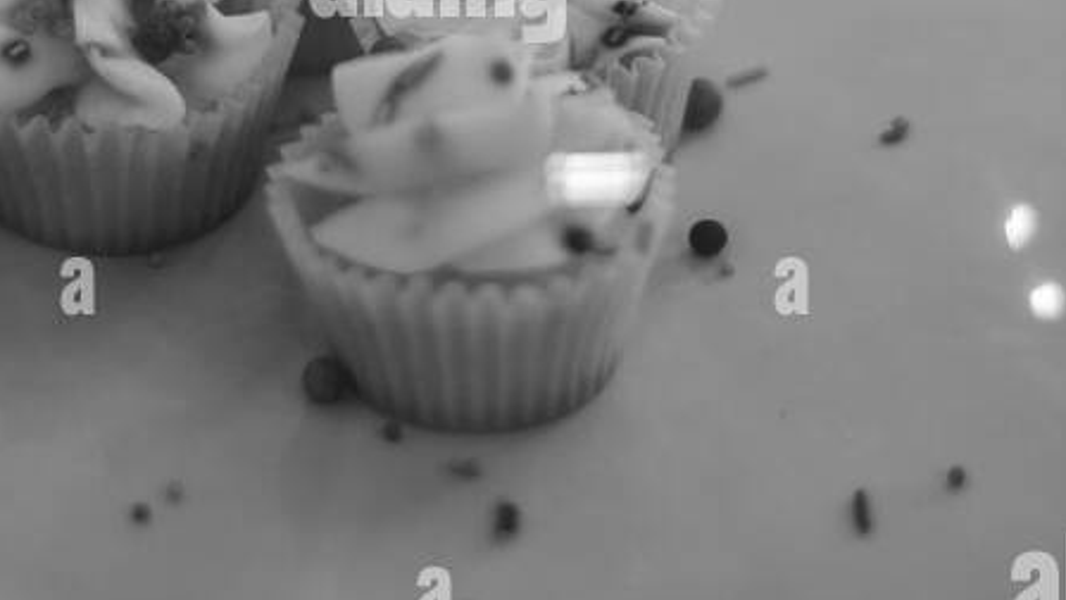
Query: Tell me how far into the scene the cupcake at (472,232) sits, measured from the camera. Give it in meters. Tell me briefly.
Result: 0.55 meters or so.
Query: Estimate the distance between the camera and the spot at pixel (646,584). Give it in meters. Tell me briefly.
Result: Maybe 0.53 meters.
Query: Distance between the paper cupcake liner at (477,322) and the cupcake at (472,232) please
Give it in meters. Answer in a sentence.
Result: It comes to 0.01 meters.
